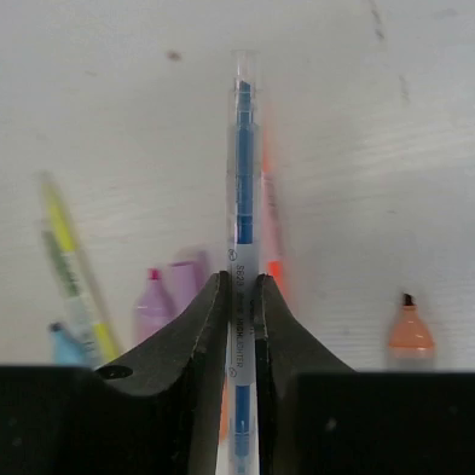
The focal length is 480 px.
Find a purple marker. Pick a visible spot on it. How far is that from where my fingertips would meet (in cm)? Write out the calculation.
Where the fingertips would meet: at (243, 287), depth ≈ 14.9 cm
Purple marker: at (155, 305), depth ≈ 28.2 cm
Ahead = object depth − fingertip depth = 28.2 − 14.9 = 13.3 cm
Right of the fingertips ≈ -5.8 cm
Down from the fingertips ≈ 2.5 cm
Distance = √(ahead² + right² + down²) = √(13.3² + (-5.8)² + 2.5²) = 14.7 cm
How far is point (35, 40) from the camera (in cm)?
29.3
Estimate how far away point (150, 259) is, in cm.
28.6
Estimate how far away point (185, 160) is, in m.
0.273
